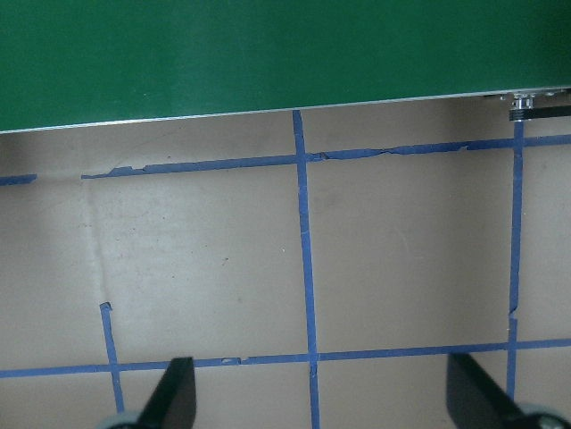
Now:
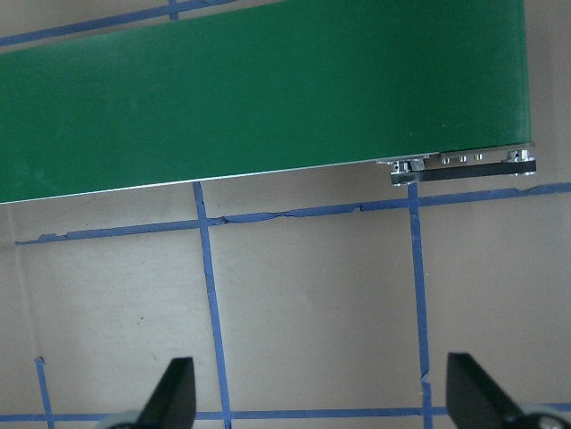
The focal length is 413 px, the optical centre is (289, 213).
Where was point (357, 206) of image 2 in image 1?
[464, 145]
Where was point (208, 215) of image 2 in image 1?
[307, 151]
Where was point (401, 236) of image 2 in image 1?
[503, 176]
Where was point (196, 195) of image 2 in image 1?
[296, 129]
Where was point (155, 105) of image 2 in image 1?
[286, 20]
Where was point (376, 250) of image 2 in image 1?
[477, 190]
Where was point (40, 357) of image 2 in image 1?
[107, 303]
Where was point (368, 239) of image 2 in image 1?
[470, 179]
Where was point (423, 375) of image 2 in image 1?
[511, 312]
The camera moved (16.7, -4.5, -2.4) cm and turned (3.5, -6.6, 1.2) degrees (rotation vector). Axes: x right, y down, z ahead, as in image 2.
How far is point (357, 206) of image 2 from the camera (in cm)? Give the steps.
Same point in image 1: (464, 145)
Lens distortion: small
Without the rotation = (464, 145) rotated by (-3.5, 6.6, -1.2) degrees = (520, 163)
Parallax in x = 520 - 357 = 163 px
Pixels from centre = 520 - 289 = 231 px
Depth = (focal length × move right - pixels from centre × move ahead) / parallax = (413 × 16.7 - 231 × (-2.4)) / 163 = (6897.1 - (-554.4)) / 163 = 7451.5 / 163 = 45.7 cm
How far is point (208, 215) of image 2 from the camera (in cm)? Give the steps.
Same point in image 1: (307, 151)
Lens distortion: small
Without the rotation = (307, 151) rotated by (-3.5, 6.6, -1.2) degrees = (354, 175)
Parallax in x = 354 - 208 = 146 px
Pixels from centre = 354 - 289 = 65 px
Depth = (focal length × move right - pixels from centre × move ahead) / parallax = (413 × 16.7 - 65 × (-2.4)) / 146 = (6897.1 - (-156)) / 146 = 7053.1 / 146 = 48.3 cm
